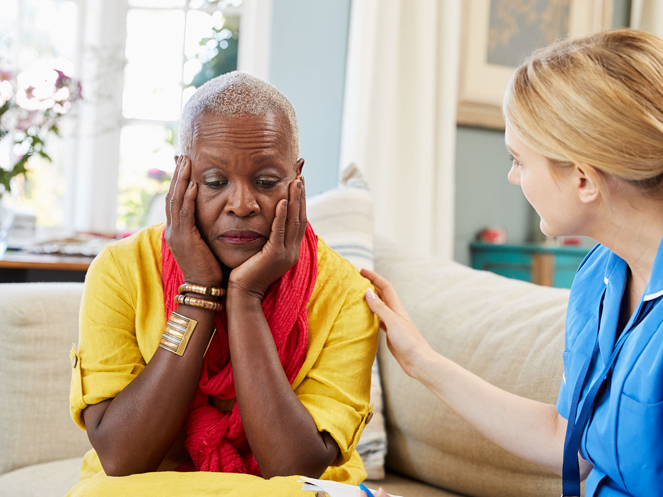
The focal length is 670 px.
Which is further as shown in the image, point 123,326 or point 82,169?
point 82,169

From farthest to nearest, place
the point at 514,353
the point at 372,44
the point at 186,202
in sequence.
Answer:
the point at 372,44 → the point at 514,353 → the point at 186,202

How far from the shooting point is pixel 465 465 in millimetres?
1380

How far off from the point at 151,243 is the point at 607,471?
805mm

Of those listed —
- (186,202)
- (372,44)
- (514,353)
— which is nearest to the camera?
(186,202)

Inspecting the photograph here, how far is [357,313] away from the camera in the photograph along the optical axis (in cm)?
117

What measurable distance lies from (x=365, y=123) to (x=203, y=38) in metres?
0.94

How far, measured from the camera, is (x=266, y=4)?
126 inches

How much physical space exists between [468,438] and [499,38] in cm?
271

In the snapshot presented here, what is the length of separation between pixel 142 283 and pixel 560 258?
2591mm

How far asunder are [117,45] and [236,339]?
8.17 feet

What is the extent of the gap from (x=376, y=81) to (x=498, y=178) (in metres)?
1.01

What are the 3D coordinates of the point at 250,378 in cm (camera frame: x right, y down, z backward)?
(-12, 19, -101)

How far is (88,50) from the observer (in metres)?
3.02

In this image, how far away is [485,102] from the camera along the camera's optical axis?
3508mm

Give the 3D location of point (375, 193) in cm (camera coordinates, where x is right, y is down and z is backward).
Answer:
(20, -25, -309)

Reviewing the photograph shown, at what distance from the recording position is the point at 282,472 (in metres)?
1.01

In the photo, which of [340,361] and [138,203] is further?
[138,203]

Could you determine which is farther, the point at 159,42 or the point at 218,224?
the point at 159,42

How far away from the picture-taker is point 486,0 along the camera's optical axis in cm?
347

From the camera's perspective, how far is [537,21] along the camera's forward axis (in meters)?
3.63

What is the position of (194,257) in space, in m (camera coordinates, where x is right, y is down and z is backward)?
(-0.21, 0.01, -1.03)

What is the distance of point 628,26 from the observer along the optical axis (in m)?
3.90
